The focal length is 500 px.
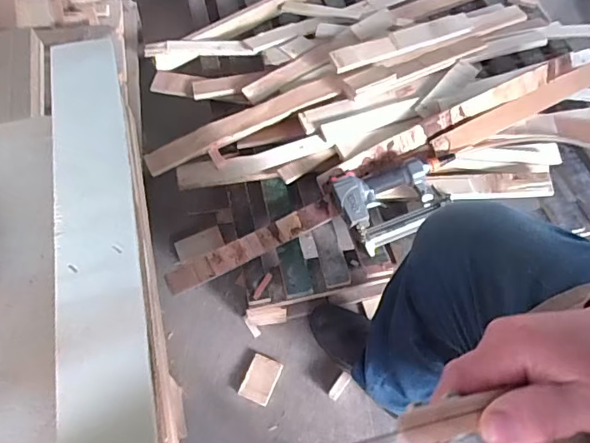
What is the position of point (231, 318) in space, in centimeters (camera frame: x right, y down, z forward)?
(-13.2, 20.0, 102.8)

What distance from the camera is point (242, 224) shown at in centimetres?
99.7

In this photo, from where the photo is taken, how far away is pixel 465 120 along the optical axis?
104.1 cm

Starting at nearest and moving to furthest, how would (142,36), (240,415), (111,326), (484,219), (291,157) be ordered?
1. (111,326)
2. (484,219)
3. (240,415)
4. (291,157)
5. (142,36)

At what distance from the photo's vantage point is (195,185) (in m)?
1.047

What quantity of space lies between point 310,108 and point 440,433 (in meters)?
0.891

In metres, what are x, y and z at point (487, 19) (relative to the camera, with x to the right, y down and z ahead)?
(0.467, -0.489, 1.205)

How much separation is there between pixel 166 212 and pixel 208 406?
0.462m

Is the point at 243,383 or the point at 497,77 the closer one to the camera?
the point at 243,383

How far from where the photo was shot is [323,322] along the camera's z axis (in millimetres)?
981

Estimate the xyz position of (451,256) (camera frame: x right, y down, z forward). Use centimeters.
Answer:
(16.7, 3.7, 53.1)

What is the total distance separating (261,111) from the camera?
3.560 ft

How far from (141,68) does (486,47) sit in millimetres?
846

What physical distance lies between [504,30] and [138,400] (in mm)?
1197

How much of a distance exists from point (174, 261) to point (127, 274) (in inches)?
29.96

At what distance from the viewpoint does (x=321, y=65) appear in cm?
113.3

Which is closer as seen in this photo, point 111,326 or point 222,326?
point 111,326

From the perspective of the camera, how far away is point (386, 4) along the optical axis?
1.317 metres

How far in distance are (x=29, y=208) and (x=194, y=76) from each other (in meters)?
0.832

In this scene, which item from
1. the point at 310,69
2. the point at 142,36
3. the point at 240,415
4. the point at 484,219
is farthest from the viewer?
the point at 142,36

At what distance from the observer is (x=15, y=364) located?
1.221 ft

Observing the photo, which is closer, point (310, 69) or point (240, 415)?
point (240, 415)

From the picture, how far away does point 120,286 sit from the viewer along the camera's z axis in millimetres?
352
